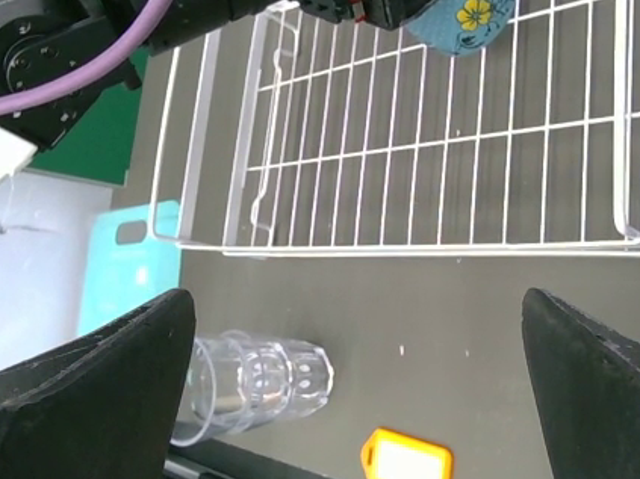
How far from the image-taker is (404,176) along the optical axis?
51.6cm

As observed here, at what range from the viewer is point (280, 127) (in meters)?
0.644

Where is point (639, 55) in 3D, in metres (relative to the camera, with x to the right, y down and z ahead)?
(0.220, -0.127, 0.385)

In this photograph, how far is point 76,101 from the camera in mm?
310

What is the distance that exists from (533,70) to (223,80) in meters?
0.415

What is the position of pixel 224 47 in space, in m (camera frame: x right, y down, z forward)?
(-0.118, -0.241, 0.745)

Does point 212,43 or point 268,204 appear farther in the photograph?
point 268,204

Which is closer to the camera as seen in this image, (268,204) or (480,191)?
(480,191)

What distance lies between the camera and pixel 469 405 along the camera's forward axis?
17.40 inches

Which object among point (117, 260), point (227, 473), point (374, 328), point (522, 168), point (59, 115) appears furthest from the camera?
point (117, 260)

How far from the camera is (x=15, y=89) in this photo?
0.286 meters

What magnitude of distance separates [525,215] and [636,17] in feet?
0.520

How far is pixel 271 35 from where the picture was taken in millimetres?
670

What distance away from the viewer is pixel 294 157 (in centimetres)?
62.1

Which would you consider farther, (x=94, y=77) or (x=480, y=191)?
(x=480, y=191)

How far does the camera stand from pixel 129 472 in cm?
11.2

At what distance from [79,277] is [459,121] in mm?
677

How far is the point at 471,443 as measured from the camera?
1.436 feet

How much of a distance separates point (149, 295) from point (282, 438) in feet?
0.971

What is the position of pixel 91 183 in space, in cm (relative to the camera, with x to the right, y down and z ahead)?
(-32.5, -8.1, 87.3)

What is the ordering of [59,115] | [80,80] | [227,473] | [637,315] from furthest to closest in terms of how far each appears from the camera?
1. [227,473]
2. [637,315]
3. [59,115]
4. [80,80]

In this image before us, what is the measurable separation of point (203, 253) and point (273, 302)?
0.141 m

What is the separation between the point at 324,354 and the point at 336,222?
123 millimetres
